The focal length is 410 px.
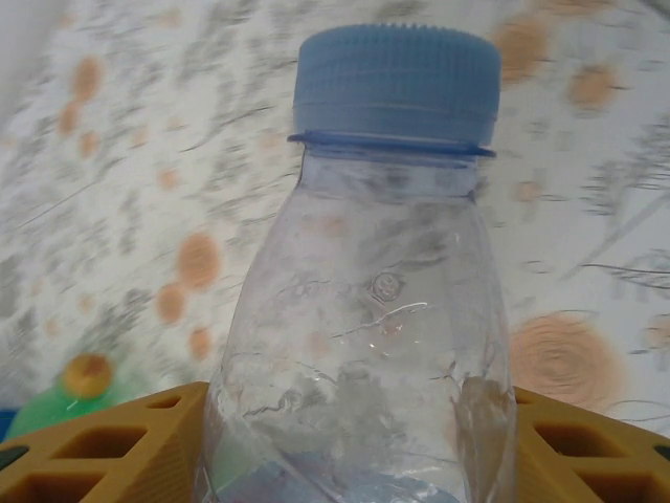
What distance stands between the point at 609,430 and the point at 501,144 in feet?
0.481

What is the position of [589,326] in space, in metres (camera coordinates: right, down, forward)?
(0.106, 0.032, 0.171)

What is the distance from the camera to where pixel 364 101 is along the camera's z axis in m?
0.075

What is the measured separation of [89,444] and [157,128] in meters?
0.277

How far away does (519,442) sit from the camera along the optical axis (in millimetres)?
65

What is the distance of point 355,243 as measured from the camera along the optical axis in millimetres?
81

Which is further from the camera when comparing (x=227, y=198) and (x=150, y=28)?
(x=150, y=28)

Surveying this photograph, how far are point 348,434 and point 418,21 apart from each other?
207 millimetres

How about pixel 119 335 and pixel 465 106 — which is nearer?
pixel 465 106

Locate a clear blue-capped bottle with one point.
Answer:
(387,262)

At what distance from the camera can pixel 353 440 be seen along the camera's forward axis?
0.215 ft

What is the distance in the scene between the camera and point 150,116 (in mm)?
305

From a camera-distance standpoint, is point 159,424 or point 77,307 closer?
point 159,424

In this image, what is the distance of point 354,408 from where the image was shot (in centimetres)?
6.8

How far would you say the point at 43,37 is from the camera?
1.362 ft

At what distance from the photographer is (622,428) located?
2.73 inches

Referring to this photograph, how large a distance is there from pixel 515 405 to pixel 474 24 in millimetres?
183

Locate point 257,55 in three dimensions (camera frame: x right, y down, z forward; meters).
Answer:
(-0.050, -0.123, 0.257)
